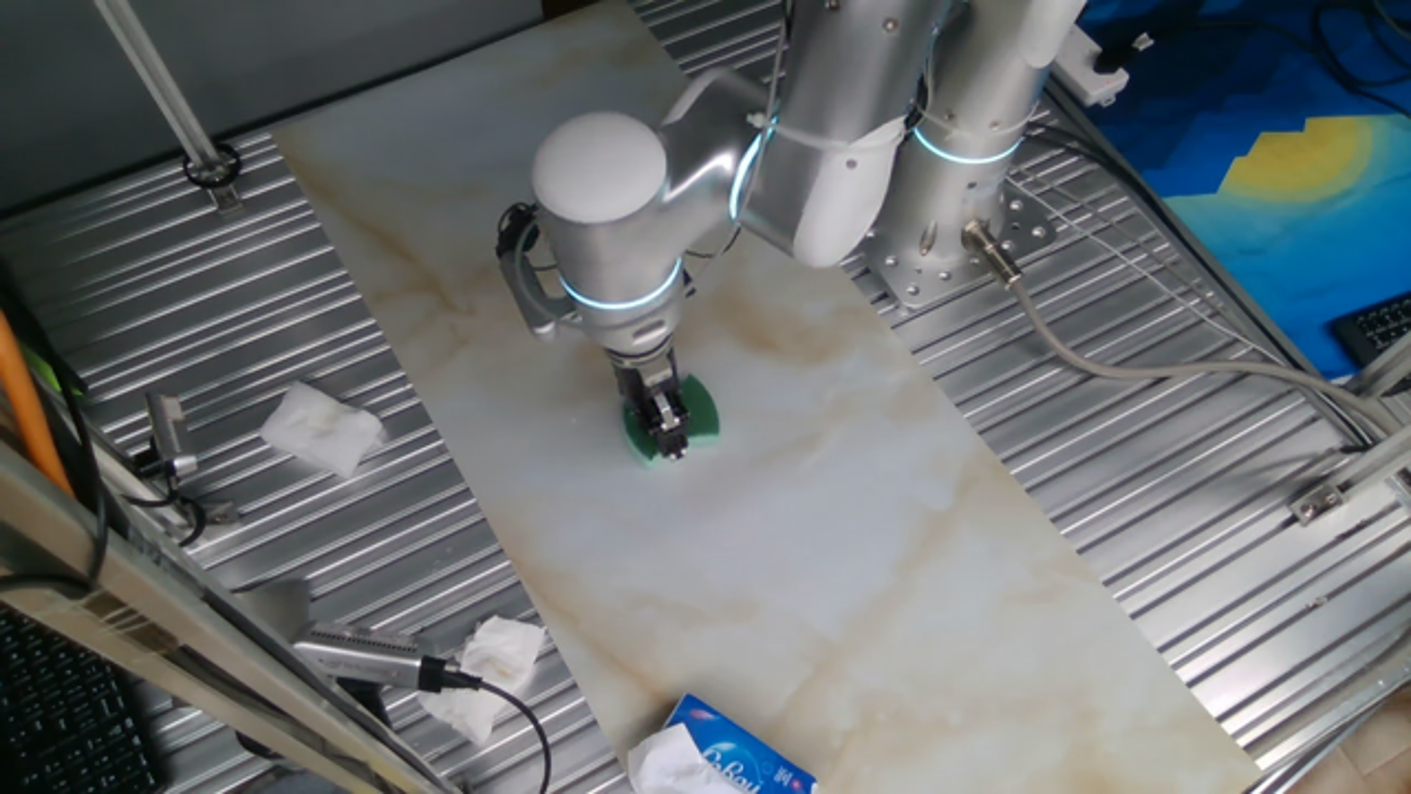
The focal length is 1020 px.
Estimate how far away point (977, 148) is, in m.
1.06
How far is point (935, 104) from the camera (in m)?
1.04
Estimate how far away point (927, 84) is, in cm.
104.1
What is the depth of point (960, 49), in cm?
97.8
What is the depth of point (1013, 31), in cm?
92.2
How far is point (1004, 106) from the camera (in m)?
1.01
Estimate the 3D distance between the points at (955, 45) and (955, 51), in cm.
0.6
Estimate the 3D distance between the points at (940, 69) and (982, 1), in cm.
10.3
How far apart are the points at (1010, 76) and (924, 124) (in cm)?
11.9
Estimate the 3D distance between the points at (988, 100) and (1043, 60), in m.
0.06
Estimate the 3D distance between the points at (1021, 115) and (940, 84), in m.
0.09
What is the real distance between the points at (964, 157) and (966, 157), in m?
0.002
